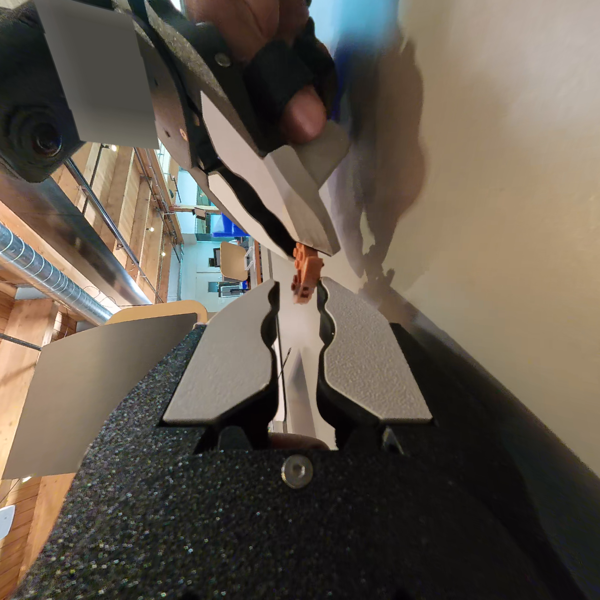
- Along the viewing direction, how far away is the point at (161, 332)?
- 56.1 cm or so.
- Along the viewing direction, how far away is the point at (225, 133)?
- 11.6 cm or so.
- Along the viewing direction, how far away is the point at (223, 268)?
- 204.6 cm or so.
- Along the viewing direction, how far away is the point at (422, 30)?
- 10.1 cm or so.
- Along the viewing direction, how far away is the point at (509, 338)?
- 7.2 cm or so.
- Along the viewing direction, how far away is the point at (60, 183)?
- 349.3 cm or so.
